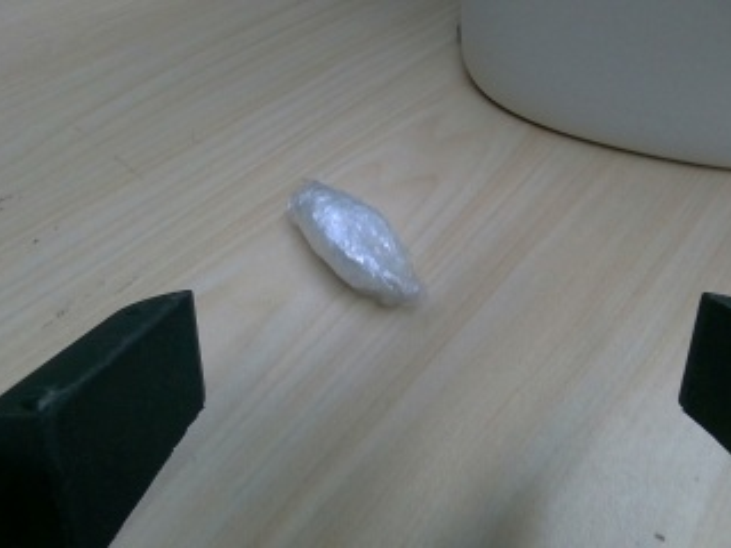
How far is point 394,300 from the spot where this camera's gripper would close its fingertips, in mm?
45

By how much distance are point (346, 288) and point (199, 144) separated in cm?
9.2

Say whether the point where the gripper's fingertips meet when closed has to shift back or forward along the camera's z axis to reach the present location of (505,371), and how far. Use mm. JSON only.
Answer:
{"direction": "forward", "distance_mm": 37}

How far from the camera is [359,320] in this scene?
160mm

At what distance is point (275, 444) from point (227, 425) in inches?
0.59

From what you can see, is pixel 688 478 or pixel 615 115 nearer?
pixel 688 478

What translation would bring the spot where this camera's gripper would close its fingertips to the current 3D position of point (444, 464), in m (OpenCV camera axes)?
(0.005, 0.045, 0.023)

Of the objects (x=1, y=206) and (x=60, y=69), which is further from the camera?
(x=60, y=69)

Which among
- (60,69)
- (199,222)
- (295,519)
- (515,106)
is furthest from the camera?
(60,69)

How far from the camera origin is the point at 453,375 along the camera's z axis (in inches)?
5.87

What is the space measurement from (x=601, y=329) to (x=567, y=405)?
30 mm

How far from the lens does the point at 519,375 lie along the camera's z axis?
0.149 meters

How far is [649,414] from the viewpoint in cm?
14.1

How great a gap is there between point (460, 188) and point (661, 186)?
0.082 m

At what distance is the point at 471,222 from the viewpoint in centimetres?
18.2

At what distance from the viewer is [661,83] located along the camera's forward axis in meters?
0.172

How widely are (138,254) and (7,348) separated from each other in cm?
4.6

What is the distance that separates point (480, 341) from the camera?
0.510 feet

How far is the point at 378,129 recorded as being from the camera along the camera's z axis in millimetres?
210

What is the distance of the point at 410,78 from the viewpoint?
22.9 cm

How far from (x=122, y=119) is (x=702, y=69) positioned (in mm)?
224

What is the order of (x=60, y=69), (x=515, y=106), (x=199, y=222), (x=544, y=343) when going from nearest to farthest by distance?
(x=544, y=343), (x=199, y=222), (x=515, y=106), (x=60, y=69)

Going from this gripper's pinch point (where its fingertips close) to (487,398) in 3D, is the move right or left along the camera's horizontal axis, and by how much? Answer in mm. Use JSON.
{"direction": "right", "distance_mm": 19}

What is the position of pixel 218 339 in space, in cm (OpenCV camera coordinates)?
(-4.5, 2.0, 15.7)

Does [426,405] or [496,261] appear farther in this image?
[496,261]

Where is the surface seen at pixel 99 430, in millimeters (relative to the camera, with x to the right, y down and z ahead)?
(-32, 19, 62)

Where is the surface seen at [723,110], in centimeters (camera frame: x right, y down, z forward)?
(13.0, -6.0, 17.1)
